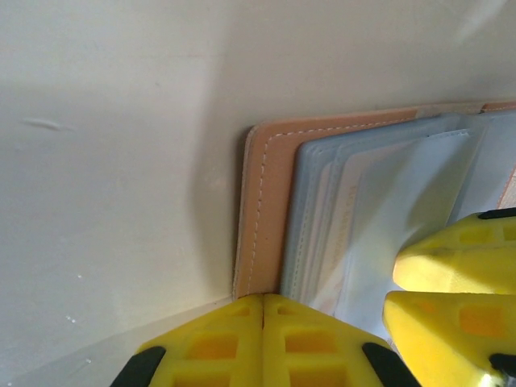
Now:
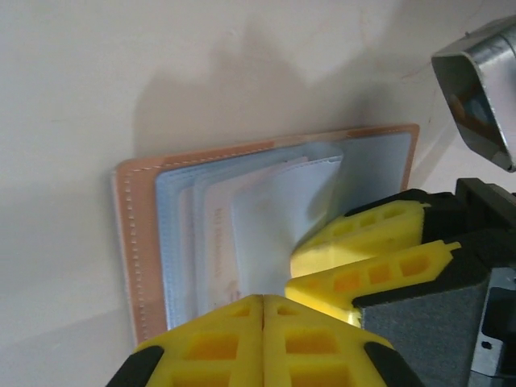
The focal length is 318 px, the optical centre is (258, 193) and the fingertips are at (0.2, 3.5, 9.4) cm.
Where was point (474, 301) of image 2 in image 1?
out of view
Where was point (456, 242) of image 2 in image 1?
out of view
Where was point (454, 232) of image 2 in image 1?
out of view
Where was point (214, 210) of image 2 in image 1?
[349, 187]
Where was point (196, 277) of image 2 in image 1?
[314, 268]
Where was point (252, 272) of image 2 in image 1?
[357, 270]
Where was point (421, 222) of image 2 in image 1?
out of view
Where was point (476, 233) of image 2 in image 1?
out of view
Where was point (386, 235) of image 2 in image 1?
out of view
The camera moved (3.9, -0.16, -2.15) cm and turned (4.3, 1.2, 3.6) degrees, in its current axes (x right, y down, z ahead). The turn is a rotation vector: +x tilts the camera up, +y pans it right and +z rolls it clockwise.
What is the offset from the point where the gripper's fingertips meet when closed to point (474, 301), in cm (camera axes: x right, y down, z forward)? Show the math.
Same point in image 1: out of view, so can't triangulate
Depth by eye ≈ 8.9 cm
Right of the camera = (x − centre x) × depth ÷ focal length = (474 − 258) × 8.9 ÷ 318 = 6.0 cm
Down from the camera = (y − centre y) × depth ÷ focal length = (301 − 193) × 8.9 ÷ 318 = 3.0 cm
Offset = (right, down, depth) − fingertips = (6.0, 3.0, 8.9) − (0.2, 3.5, 9.4) = (5.8, -0.5, -0.5) cm
Would closing now pinch that exact spot? no
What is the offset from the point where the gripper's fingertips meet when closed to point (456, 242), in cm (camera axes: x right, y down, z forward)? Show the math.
Same point in image 1: out of view, so can't triangulate
Depth by eye ≈ 10.5 cm
Right of the camera = (x − centre x) × depth ÷ focal length = (456 − 258) × 10.5 ÷ 318 = 6.5 cm
Down from the camera = (y − centre y) × depth ÷ focal length = (242 − 193) × 10.5 ÷ 318 = 1.6 cm
Offset = (right, down, depth) − fingertips = (6.5, 1.6, 10.5) − (0.2, 3.5, 9.4) = (6.3, -1.9, 1.1) cm
Would closing now pinch that exact spot? no
